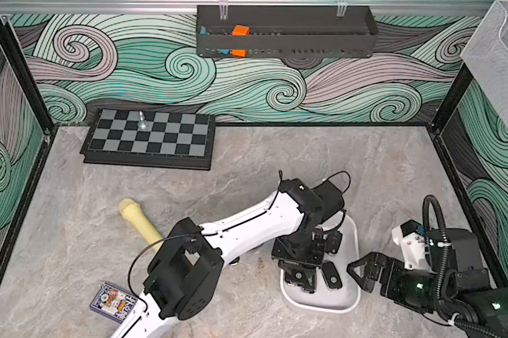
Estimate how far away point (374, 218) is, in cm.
103.1
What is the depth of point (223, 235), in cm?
59.9
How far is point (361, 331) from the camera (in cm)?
85.6
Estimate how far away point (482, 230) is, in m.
1.062
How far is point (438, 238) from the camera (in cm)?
59.6
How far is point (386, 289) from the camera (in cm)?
66.2
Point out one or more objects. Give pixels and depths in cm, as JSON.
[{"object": "black grey chessboard", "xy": [117, 136], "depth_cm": 115.5}]
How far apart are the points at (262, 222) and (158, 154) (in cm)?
54.4
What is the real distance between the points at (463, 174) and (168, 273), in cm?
95.3
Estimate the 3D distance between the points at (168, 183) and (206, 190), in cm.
10.5
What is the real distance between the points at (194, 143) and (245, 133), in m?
0.174
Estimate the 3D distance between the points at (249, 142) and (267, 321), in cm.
51.0
